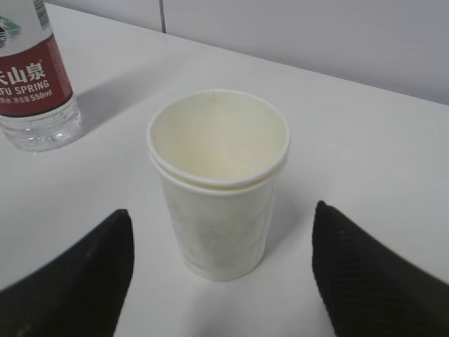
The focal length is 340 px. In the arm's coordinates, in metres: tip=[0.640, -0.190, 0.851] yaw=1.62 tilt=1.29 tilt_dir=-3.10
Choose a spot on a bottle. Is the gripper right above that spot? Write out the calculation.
Bottle: pixel (39, 111)
Where the gripper would land: (218, 330)
Gap right in the picture ≈ -0.139 m
Gap up in the picture ≈ 0.158 m
Picture right, in the arm's axes = (cos(yaw), sin(yaw)) = (cos(1.62), sin(1.62)) = (-0.049, 0.999)
Picture up, in the arm's axes = (-sin(yaw), cos(yaw)) = (-0.999, -0.049)
Move = gap right × picture right + gap up × picture up = -0.139 × (-0.049, 0.999) + 0.158 × (-0.999, -0.049) = (-0.151, -0.147) m
Goal = tip + move = (0.640, -0.190) + (-0.151, -0.147) = (0.489, -0.337) m
Distance to move = √((-0.151)² + (-0.147)²) = 0.211 m
Lined up (within 0.02 m)? 0.211 ≥ 0.02, so no
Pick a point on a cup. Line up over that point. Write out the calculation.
Cup: pixel (219, 143)
Where the gripper would land: (218, 330)
Gap right in the picture ≈ 0.001 m
Gap up in the picture ≈ 0.094 m
Picture right, in the arm's axes = (cos(yaw), sin(yaw)) = (cos(1.62), sin(1.62)) = (-0.049, 0.999)
Picture up, in the arm's axes = (-sin(yaw), cos(yaw)) = (-0.999, -0.049)
Move = gap right × picture right + gap up × picture up = 0.001 × (-0.049, 0.999) + 0.094 × (-0.999, -0.049) = (-0.094, -0.004) m
Goal = tip + move = (0.640, -0.190) + (-0.094, -0.004) = (0.546, -0.194) m
Distance to move = √((-0.094)² + (-0.004)²) = 0.094 m
Lined up to begin with (within 0.02 m)? 0.094 ≥ 0.02, so no
